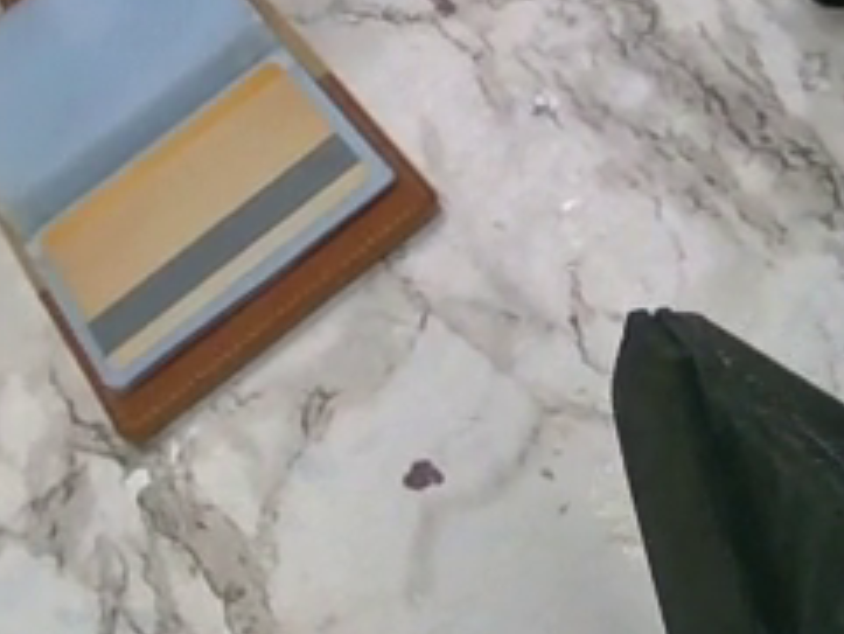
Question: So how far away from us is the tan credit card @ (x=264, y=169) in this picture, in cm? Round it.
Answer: 38

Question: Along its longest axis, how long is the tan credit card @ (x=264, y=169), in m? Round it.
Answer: 0.09

